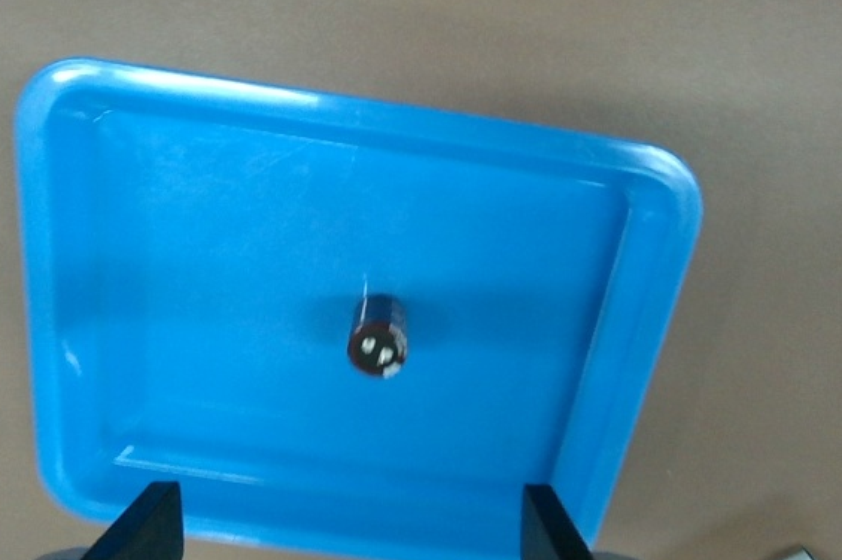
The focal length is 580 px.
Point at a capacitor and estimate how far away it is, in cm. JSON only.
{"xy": [377, 344], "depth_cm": 28.0}
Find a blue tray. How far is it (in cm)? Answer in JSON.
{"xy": [212, 221], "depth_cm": 31.1}
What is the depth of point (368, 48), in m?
0.283
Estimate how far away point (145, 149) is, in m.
0.298
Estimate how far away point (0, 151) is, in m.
0.300
